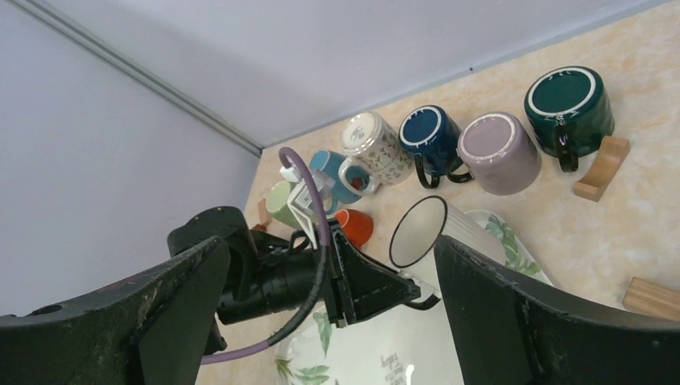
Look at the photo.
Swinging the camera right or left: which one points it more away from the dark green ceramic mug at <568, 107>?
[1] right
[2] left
[2]
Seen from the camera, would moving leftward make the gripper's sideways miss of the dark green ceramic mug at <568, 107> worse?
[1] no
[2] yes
[2]
